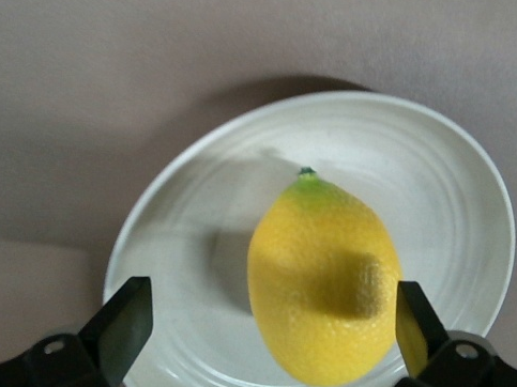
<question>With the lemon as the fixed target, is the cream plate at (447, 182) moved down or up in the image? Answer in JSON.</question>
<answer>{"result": "down"}</answer>
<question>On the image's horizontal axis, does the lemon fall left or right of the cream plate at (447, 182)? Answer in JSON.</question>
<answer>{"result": "left"}</answer>
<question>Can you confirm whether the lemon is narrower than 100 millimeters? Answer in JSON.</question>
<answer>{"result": true}</answer>
